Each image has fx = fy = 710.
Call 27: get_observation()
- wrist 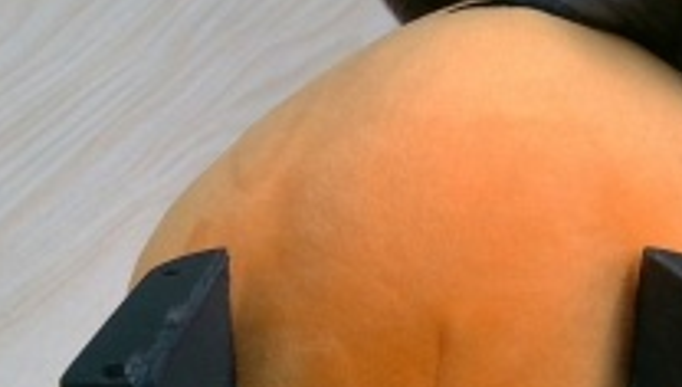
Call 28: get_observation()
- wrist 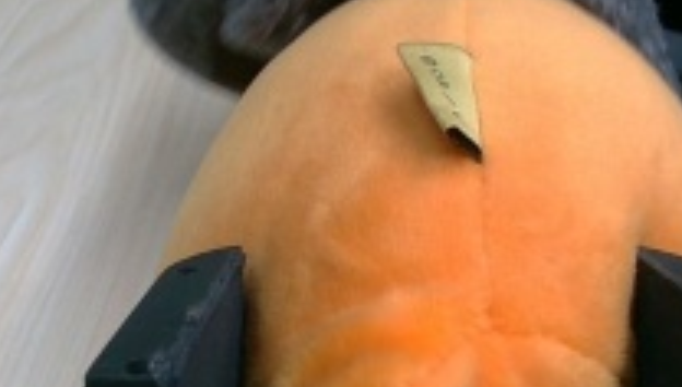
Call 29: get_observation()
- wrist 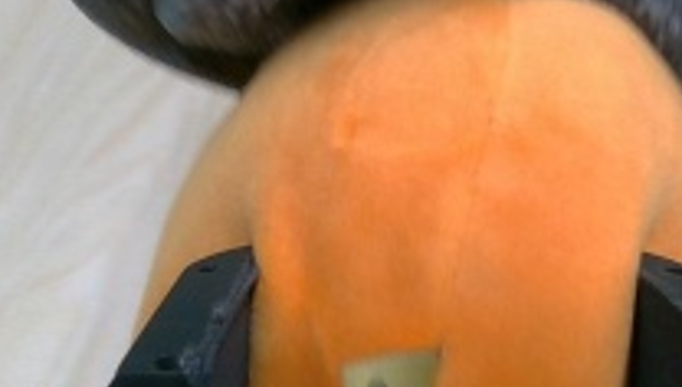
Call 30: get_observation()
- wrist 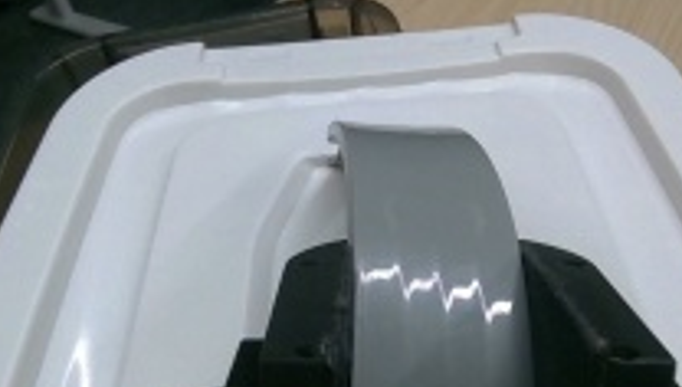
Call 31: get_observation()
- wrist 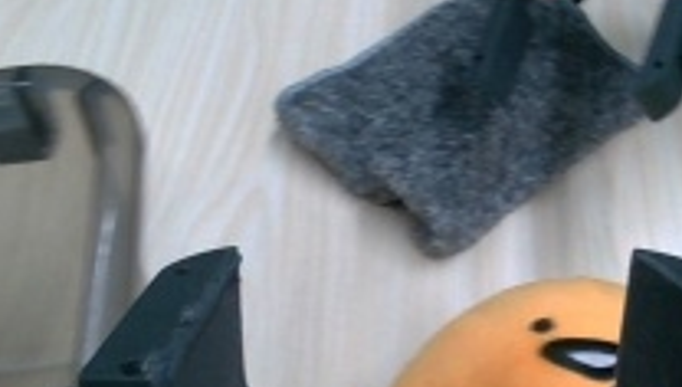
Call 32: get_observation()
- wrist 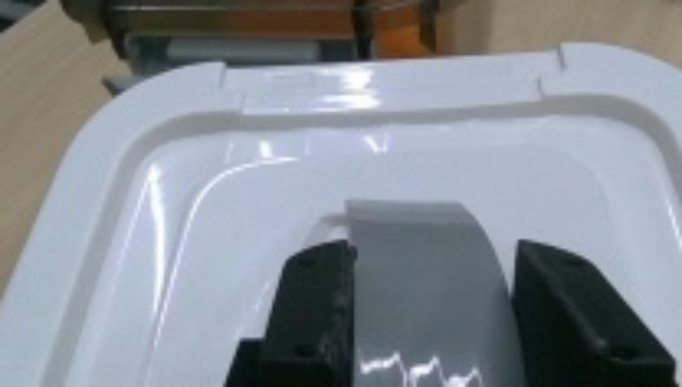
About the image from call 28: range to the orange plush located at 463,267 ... 0.09 m.
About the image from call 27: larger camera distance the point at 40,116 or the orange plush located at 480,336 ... The point at 40,116.
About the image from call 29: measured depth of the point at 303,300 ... 0.09 m.
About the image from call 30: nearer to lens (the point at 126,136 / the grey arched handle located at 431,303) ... The grey arched handle located at 431,303.
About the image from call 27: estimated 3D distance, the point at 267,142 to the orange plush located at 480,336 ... 0.04 m.
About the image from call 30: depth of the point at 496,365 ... 0.08 m.
